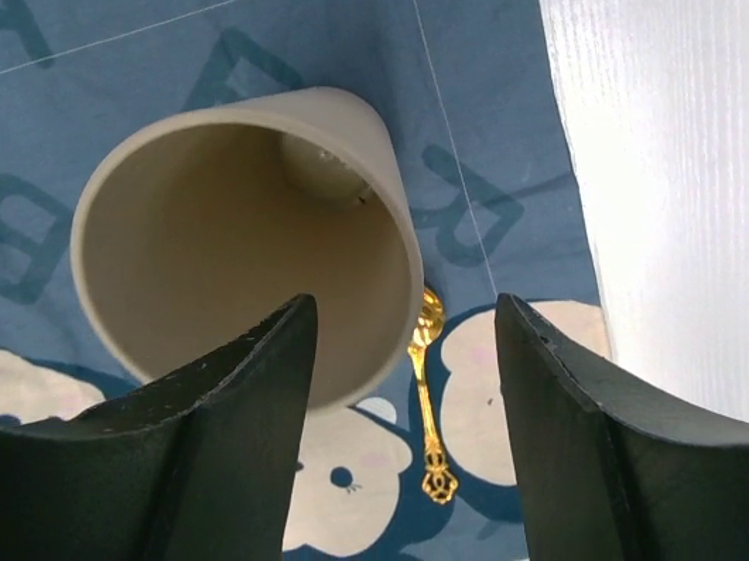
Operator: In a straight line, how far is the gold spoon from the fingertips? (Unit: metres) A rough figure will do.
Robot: It's 0.23 m.
